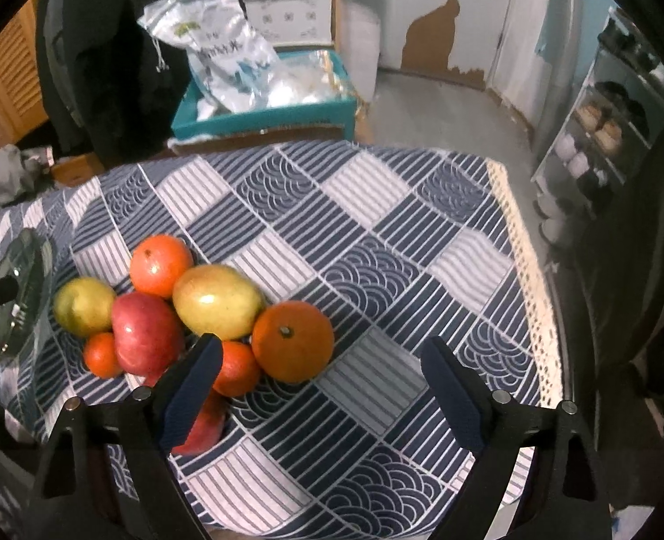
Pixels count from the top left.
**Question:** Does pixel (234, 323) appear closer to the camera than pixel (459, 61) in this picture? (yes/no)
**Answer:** Yes

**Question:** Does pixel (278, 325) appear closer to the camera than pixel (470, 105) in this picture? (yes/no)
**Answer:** Yes

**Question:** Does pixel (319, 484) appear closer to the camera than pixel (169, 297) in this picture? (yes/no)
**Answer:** Yes

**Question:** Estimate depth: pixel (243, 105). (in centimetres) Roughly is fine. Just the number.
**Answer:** 45

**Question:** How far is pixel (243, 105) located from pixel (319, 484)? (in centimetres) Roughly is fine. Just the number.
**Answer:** 59

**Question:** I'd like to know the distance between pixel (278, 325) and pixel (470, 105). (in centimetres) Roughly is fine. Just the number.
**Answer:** 153

